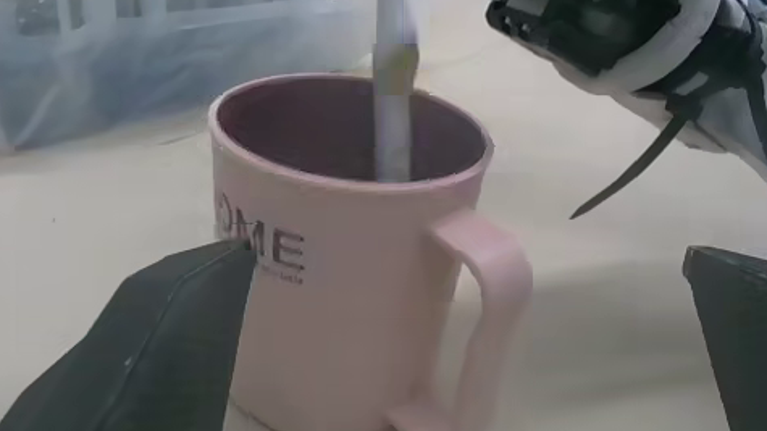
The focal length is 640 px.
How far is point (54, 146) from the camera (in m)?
0.325
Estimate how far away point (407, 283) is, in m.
0.171
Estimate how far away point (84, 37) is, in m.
0.308
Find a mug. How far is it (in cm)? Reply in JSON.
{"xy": [362, 257], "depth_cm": 16.2}
